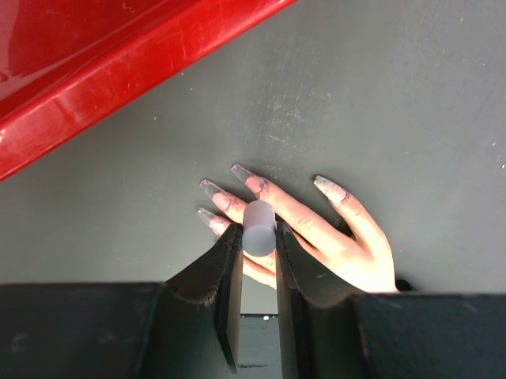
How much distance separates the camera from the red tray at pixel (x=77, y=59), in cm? 14.2 centimeters.
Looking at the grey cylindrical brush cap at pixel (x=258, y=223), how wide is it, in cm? The grey cylindrical brush cap at pixel (x=258, y=223): about 1.3 centimeters.
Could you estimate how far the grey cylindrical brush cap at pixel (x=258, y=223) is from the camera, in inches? I'd say 5.3 inches.
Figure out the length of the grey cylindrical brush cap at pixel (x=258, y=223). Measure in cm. I'd guess 2.7 centimeters.
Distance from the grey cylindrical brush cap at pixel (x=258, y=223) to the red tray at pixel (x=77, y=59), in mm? The distance is about 113 millimeters.
